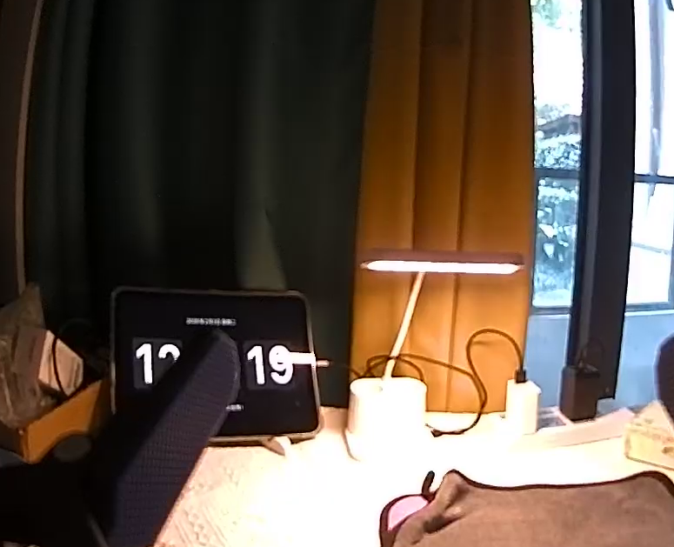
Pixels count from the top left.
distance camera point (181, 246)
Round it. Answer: ~0.69 metres
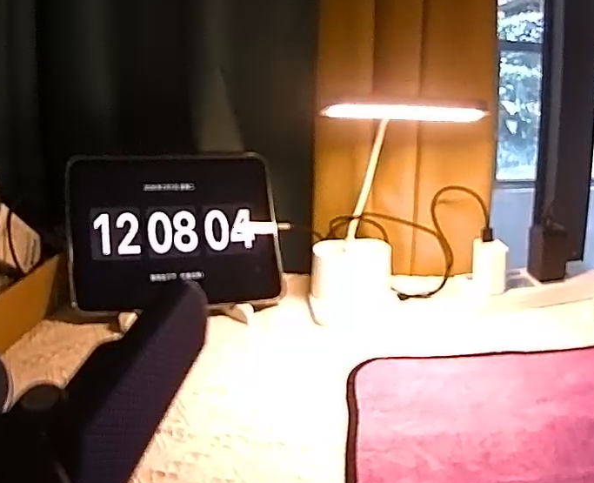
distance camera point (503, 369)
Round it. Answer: ~0.48 metres
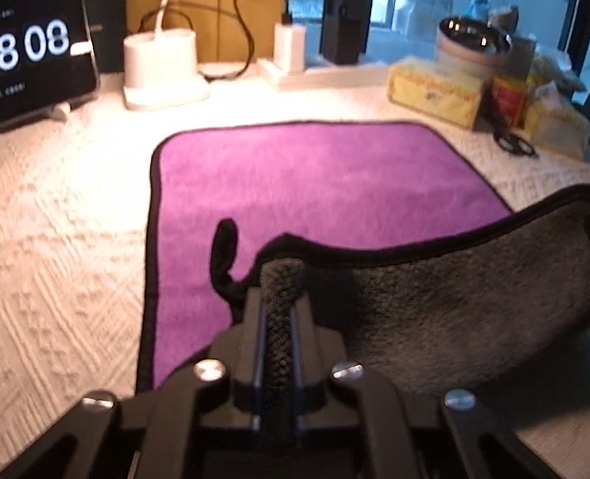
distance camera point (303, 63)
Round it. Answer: ~0.42 metres
